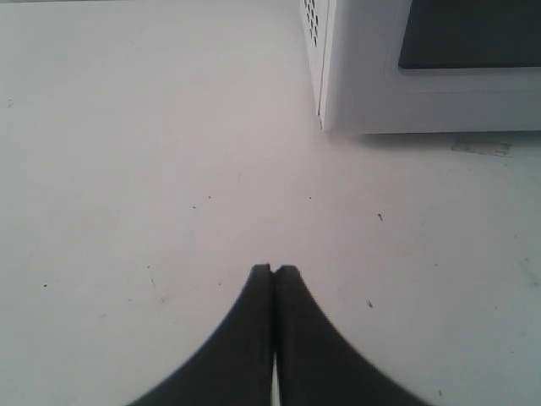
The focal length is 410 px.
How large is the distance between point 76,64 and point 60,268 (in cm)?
31.6

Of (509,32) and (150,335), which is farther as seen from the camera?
(509,32)

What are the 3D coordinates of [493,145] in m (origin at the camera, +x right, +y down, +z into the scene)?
(0.205, -0.036, 0.384)

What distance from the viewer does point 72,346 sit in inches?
9.13

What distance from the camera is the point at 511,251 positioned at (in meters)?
0.288

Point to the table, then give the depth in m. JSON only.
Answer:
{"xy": [128, 169], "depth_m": 0.352}

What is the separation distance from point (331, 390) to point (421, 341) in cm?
19.8

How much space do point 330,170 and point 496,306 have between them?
0.157 meters

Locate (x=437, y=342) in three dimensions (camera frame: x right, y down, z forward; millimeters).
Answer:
(94, 89, 236)

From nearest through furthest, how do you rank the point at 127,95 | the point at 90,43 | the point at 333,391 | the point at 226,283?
the point at 333,391
the point at 226,283
the point at 127,95
the point at 90,43

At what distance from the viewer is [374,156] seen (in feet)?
1.214

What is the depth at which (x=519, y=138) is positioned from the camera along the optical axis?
0.393m

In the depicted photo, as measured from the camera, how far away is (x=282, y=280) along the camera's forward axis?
0.104 m

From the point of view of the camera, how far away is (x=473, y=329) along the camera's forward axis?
0.243 m

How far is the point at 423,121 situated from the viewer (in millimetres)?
354

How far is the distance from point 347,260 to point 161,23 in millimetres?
481

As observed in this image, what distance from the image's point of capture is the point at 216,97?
1.464 ft

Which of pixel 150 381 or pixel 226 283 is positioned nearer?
pixel 150 381
